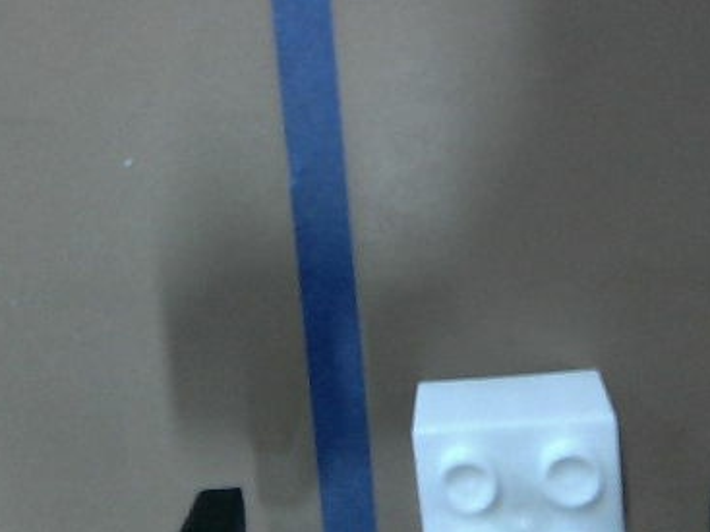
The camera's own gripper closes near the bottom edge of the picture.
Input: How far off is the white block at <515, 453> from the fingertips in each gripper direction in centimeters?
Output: 0.4 cm right, 1.7 cm up, 1.6 cm back.
